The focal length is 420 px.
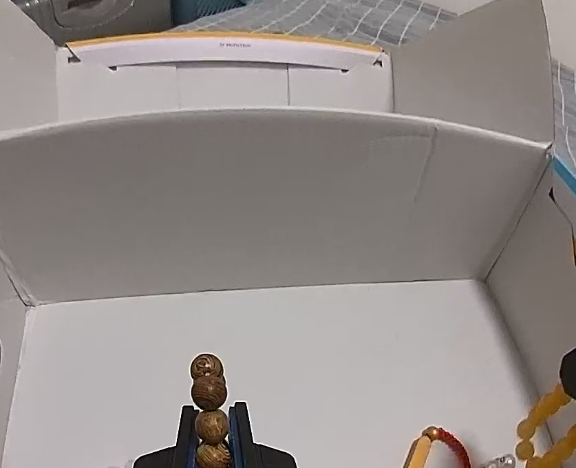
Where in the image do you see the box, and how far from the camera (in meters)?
[215,226], 0.223 meters

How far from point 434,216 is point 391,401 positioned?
113 millimetres

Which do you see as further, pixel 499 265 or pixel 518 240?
pixel 499 265

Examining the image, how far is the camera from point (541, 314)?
0.791ft

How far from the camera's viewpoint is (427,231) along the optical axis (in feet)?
0.85

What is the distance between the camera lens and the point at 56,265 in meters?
0.21

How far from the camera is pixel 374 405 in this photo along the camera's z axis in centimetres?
21.7

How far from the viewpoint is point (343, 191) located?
226mm

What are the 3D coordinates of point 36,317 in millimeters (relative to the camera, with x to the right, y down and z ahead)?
(-154, 47, 224)

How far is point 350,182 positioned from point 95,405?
180mm

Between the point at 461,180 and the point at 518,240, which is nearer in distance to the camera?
the point at 461,180

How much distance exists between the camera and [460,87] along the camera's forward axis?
32.8 cm

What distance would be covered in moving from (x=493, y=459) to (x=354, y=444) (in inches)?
3.52

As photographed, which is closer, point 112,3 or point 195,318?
point 195,318

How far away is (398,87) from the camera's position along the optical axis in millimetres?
434

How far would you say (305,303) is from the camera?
26.3cm

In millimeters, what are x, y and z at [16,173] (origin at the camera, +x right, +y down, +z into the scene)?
(-125, -35, 170)

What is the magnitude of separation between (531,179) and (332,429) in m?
0.20
